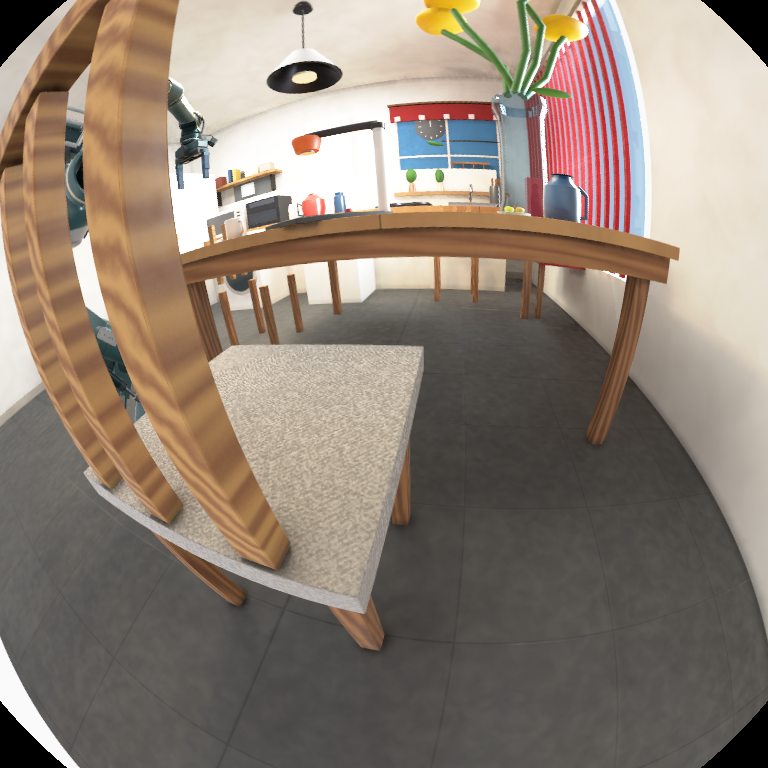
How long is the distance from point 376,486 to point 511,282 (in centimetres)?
382.1

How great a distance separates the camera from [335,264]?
2.315m

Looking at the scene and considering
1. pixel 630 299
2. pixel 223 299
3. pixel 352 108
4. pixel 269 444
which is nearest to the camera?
pixel 269 444

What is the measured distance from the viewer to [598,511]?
2.280 feet

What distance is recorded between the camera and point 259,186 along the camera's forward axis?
3576 mm

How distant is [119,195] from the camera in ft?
0.228

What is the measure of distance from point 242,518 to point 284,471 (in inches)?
5.56

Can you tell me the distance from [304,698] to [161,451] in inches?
22.66

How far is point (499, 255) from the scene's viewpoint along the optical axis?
68.2 centimetres

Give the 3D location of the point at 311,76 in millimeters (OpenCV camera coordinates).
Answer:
(-523, -2217, 1299)

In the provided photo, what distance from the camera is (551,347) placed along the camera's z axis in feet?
5.590

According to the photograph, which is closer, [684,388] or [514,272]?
[684,388]

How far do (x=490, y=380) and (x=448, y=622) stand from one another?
1116mm

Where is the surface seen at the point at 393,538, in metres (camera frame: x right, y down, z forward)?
(0.026, 0.416, 0.734)

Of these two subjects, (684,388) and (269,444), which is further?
(684,388)

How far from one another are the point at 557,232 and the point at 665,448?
100.7cm

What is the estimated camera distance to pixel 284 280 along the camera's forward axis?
3352 mm

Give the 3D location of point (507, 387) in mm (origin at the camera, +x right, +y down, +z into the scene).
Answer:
(586, 17, 1342)

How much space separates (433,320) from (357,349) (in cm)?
174.9

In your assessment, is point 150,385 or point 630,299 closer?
point 150,385

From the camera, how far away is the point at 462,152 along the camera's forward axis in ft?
9.713

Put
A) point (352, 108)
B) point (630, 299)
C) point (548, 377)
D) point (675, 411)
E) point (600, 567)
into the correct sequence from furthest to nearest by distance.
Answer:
point (352, 108)
point (548, 377)
point (675, 411)
point (630, 299)
point (600, 567)

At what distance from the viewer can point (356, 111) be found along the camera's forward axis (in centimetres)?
288.8
